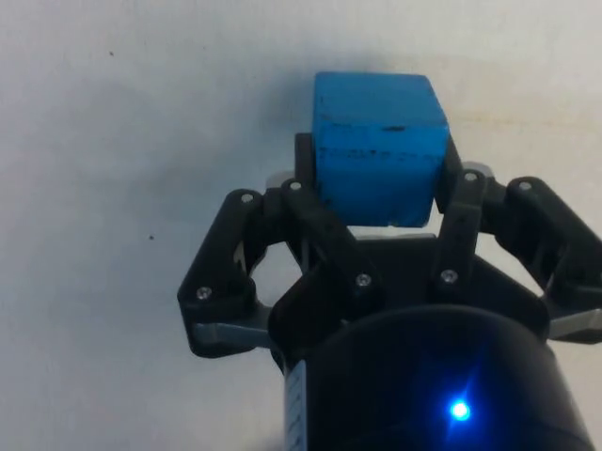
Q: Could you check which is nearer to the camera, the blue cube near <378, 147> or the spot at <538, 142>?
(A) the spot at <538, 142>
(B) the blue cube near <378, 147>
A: (B)
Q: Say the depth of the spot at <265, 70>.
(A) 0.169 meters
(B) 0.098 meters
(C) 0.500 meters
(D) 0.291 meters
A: (D)
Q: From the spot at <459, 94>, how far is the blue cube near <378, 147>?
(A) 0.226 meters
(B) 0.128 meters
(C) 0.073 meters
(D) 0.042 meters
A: (B)
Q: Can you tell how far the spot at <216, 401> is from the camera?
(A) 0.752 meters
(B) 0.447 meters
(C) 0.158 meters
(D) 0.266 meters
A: (B)
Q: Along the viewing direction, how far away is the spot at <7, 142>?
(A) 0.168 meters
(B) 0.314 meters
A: (B)
